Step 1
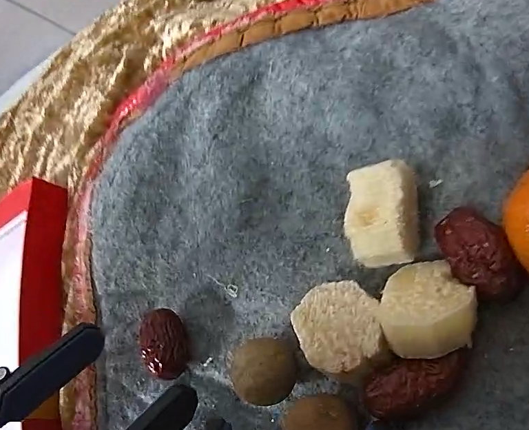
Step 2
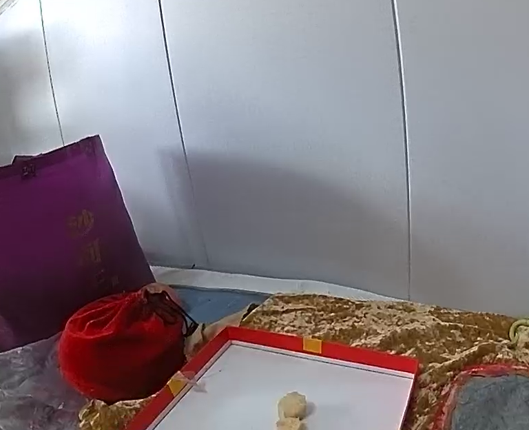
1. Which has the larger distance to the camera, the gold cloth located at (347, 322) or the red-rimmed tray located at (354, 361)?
The gold cloth.
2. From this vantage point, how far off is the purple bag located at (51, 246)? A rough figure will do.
0.54 metres.
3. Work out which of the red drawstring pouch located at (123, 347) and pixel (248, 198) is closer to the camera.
The red drawstring pouch located at (123, 347).
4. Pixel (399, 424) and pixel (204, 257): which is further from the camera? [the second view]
Pixel (204, 257).
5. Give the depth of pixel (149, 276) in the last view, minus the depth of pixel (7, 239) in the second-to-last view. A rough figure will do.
0.45 metres.
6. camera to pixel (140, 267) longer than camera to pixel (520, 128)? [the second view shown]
Yes.
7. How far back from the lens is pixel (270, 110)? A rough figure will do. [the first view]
0.16 metres.
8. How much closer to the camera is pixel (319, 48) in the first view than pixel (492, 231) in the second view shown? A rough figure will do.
0.36 metres.
